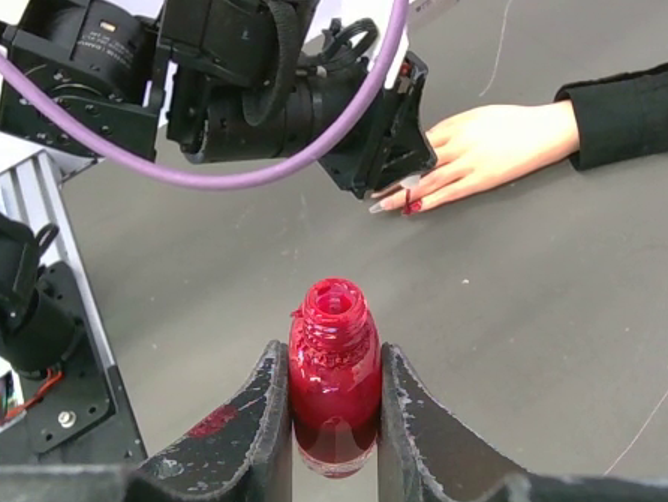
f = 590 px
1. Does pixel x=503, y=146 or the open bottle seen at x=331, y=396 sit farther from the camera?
Pixel x=503, y=146 is the farther one.
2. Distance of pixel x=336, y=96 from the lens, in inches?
I'd estimate 13.6 in.
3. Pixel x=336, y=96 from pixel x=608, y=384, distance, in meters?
Just about 0.264 m.
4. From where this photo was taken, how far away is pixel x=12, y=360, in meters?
About 0.498 m from the camera.
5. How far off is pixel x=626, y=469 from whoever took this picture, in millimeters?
Roughly 355 mm from the viewpoint.
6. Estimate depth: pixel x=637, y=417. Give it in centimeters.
Close to 37.2 cm.
